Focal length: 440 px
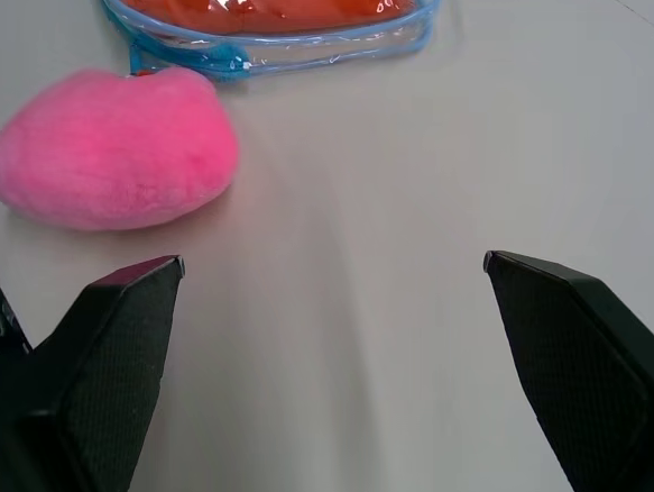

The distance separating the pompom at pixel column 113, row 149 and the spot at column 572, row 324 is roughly 14.6 centimetres.
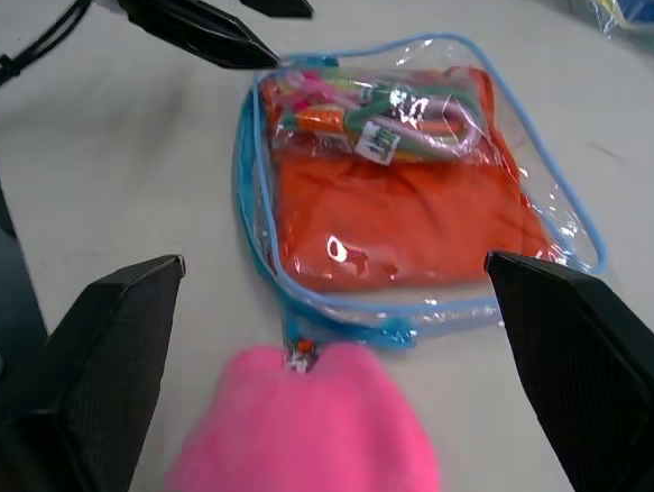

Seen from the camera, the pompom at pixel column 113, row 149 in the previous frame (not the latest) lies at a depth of 15.1 centimetres.
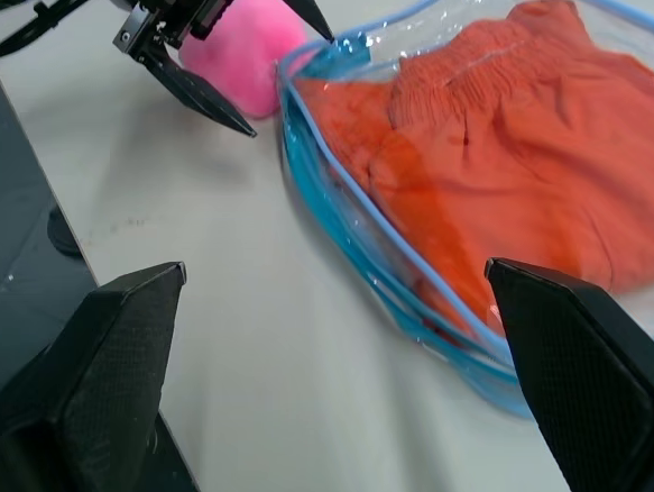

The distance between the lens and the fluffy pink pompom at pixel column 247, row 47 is 27.2 centimetres.
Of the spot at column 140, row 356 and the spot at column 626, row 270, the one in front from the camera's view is the spot at column 140, row 356.
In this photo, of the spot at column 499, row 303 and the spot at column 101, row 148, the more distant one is the spot at column 101, row 148.
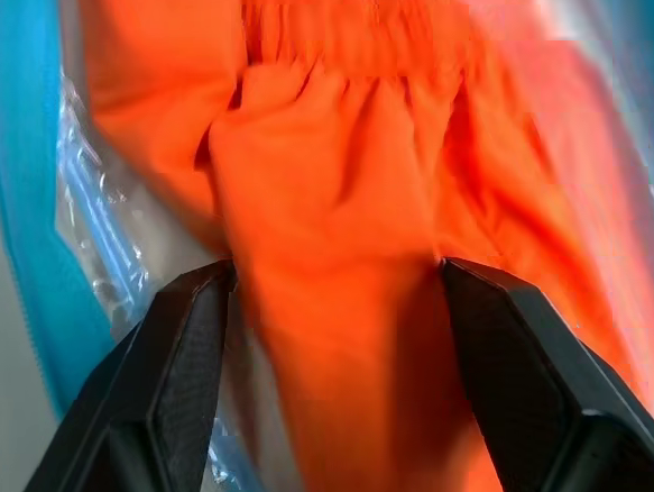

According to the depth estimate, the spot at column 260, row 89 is 10.1 centimetres from the camera.
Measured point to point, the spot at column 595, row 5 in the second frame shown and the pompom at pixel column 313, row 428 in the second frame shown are 59.2 centimetres apart.
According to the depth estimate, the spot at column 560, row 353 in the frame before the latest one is 7.4 centimetres from the camera.
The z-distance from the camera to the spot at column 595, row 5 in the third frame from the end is 51.4 centimetres.
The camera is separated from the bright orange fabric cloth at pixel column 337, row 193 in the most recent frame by 9.6 centimetres.
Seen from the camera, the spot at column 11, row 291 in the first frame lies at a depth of 17.8 centimetres.
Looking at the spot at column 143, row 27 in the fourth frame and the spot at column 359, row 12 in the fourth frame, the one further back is the spot at column 359, row 12 in the fourth frame.
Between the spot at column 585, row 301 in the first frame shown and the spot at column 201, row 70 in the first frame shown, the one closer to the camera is the spot at column 585, row 301 in the first frame shown.
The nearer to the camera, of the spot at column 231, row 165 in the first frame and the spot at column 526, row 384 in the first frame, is the spot at column 526, row 384 in the first frame.
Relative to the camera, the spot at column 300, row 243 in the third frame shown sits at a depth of 24.2 centimetres.
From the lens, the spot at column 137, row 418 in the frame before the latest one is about 7.3 centimetres away.
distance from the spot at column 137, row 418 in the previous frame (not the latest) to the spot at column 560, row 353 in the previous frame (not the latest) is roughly 7.1 centimetres
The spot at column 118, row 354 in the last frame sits 6.6 centimetres from the camera.
